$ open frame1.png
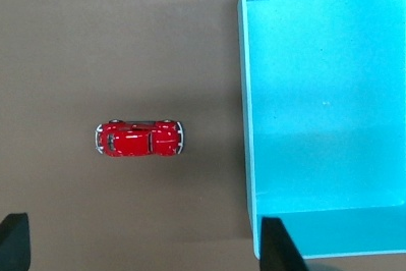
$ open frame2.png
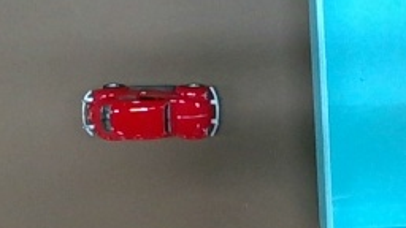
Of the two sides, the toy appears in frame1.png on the left.
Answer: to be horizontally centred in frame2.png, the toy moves right.
